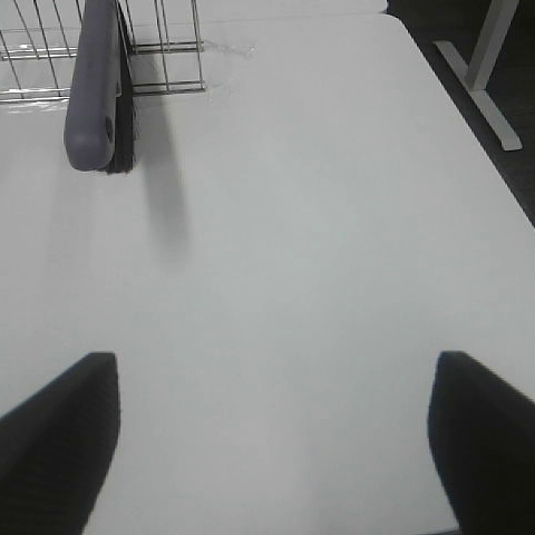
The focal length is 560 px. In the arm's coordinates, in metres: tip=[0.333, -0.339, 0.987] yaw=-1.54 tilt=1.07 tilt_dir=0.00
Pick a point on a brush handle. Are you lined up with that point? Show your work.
Brush handle: pixel (95, 84)
Where the gripper would land if lowered straight down: below the picture
Error right in the picture ≈ -0.107 m
Error up in the picture ≈ 0.268 m
Picture right, in the arm's axes = (cos(yaw), sin(yaw)) = (cos(-1.54), sin(-1.54)) = (0.031, -1.000)
Picture up, in the arm's axes = (-sin(yaw), cos(yaw)) = (1.000, 0.031)
Move = error right × picture right + error up × picture up = -0.107 × (0.031, -1.000) + 0.268 × (1.000, 0.031) = (0.265, 0.115) m
Goal = tip + move = (0.333, -0.339) + (0.265, 0.115) = (0.598, -0.224) m
Distance to move = √(0.265² + 0.115²) = 0.289 m
Lined up (within 0.02 m)? 0.289 ≥ 0.02, so no
